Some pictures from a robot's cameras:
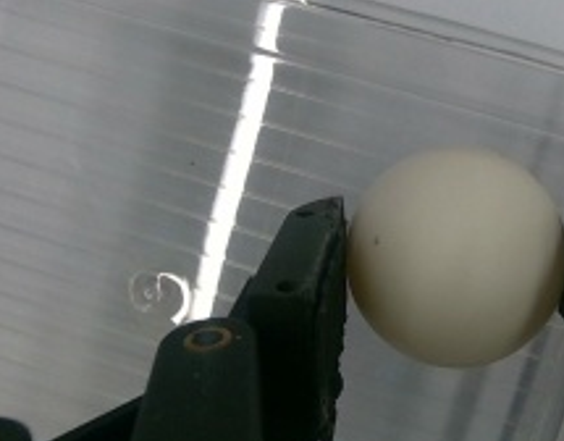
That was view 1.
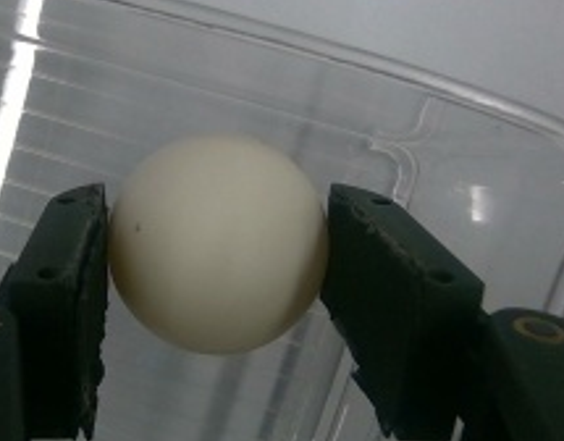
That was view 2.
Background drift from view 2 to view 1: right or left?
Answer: Right.
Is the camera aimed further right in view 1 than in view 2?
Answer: No.
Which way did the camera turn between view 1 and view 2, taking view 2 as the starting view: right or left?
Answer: Left.
